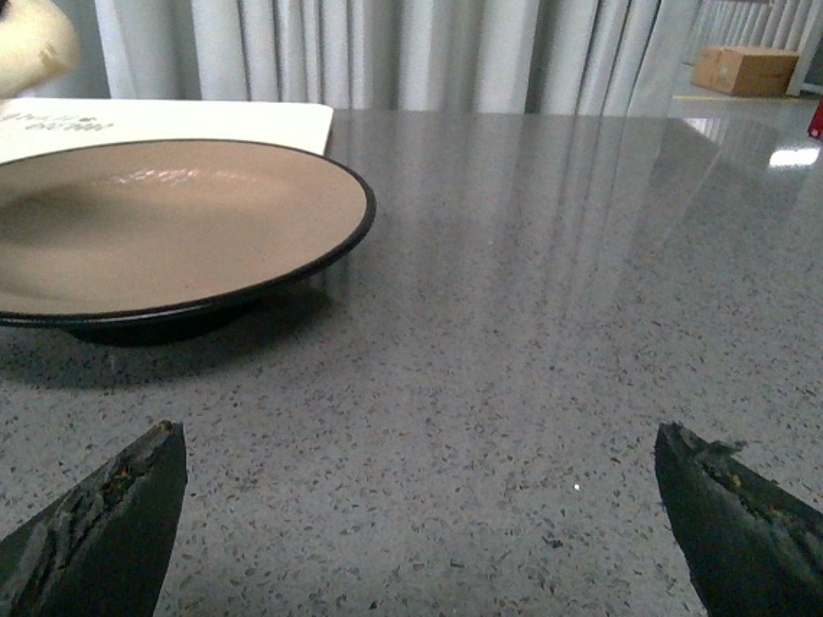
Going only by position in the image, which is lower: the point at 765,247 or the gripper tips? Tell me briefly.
The gripper tips are lower in the image.
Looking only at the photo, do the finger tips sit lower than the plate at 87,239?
Yes.
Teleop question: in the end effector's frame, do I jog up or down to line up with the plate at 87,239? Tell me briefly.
Shift down.
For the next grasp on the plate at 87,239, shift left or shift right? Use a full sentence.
From the hand's current position, the plate at 87,239 is to the left.
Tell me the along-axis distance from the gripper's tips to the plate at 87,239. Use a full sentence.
Along the tool axis, the plate at 87,239 sits beyond the tool tip by 20.1cm.
